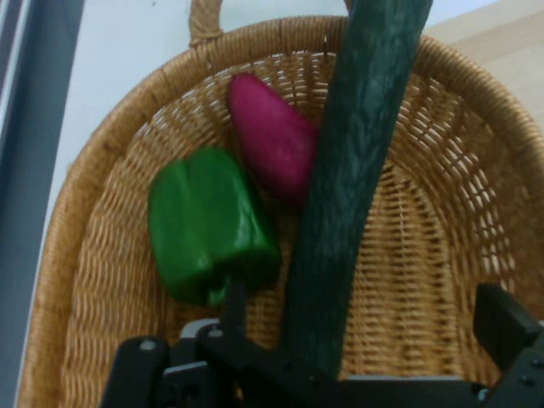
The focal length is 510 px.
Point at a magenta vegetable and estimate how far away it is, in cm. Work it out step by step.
Pixel: (272, 137)
Endpoints: (247, 163), (294, 109)
Size in pixels = sqrt((294 - 247)^2 + (163 - 109)^2) = 72 px
Real size ≈ 4.2 cm
Depth = focal length * real size / size in pixels = 510 * 4.2 / 72 = 29.8 cm
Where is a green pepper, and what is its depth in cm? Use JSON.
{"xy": [208, 223], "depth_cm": 27.1}
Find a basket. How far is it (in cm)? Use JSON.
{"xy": [94, 256], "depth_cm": 29.1}
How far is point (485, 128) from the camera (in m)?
0.278
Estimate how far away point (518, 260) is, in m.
0.263
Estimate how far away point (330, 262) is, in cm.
25.6
